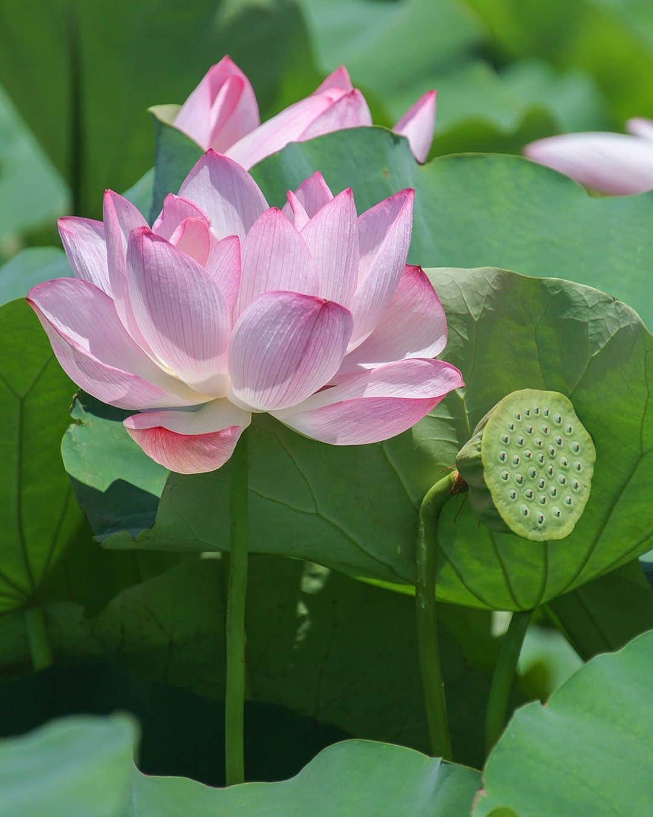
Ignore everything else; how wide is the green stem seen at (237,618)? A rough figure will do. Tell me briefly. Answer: Looks like 1 centimetre.
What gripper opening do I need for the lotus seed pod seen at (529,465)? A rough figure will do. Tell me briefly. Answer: 8 centimetres or so.
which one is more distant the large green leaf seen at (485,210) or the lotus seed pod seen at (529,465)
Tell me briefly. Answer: The large green leaf, I'd say.
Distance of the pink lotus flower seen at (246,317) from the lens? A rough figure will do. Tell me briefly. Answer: Estimated at 75 centimetres.
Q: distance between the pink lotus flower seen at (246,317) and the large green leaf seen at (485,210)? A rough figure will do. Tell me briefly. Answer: Best guess: 32 centimetres.
